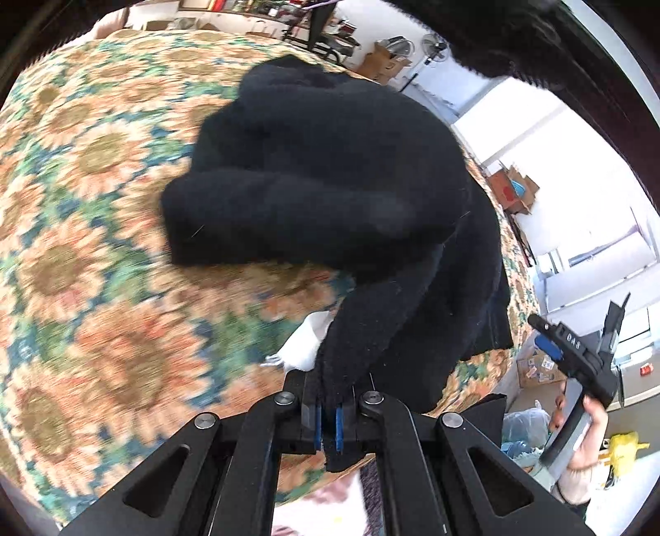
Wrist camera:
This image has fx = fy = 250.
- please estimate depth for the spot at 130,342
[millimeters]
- ~125 millimeters.
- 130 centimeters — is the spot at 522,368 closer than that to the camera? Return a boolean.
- False
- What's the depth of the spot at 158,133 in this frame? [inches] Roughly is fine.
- ~7 inches.
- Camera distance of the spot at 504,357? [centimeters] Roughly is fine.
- ~32 centimeters.
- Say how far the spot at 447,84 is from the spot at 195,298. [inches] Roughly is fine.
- ~178 inches.
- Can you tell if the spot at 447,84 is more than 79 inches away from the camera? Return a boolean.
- True
